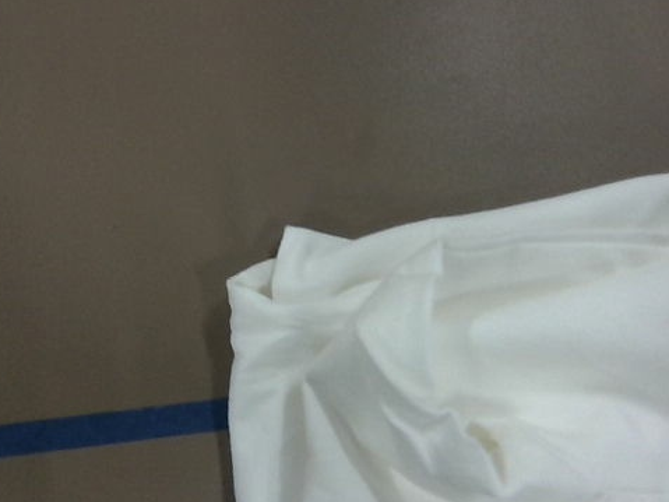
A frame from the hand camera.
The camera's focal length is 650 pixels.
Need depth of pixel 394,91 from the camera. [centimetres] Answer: I'd say 23.7 centimetres.
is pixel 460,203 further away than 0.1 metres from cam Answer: yes
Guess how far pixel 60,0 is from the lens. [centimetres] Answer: It's about 22.5 centimetres away.
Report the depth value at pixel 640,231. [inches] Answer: About 9.3 inches.
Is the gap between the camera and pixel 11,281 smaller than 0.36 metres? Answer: yes
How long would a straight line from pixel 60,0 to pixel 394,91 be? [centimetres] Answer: Estimated: 12.4 centimetres.
